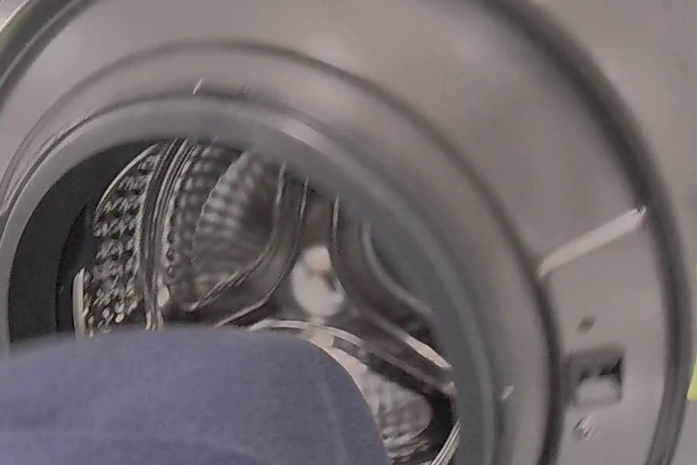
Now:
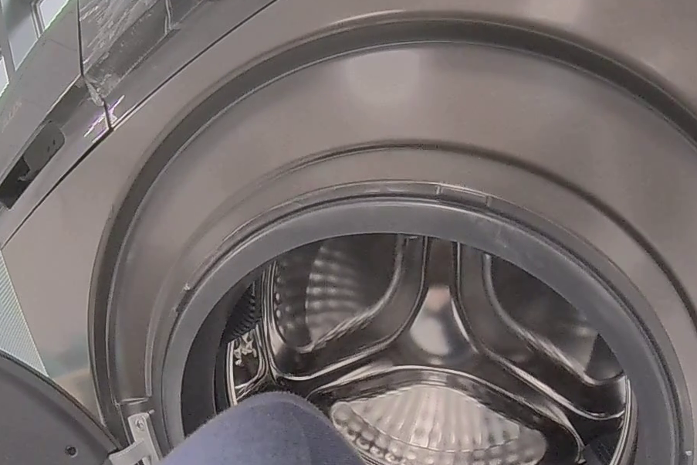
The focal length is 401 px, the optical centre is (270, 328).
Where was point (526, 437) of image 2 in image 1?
[416, 406]
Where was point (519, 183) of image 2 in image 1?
[299, 76]
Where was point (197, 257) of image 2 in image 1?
[17, 179]
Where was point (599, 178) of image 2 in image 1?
[390, 64]
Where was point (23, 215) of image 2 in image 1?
out of view
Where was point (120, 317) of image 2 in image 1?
out of view
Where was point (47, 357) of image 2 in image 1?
out of view
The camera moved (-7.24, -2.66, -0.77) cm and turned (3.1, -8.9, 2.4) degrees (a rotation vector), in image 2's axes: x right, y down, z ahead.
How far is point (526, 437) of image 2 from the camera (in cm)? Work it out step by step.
Same point in image 1: (416, 406)
Lens distortion: too large to triangulate
Depth by eye ≈ 43.7 cm
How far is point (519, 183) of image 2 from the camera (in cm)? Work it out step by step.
Same point in image 1: (299, 76)
Lens distortion: too large to triangulate
Depth by eye ≈ 14.0 cm
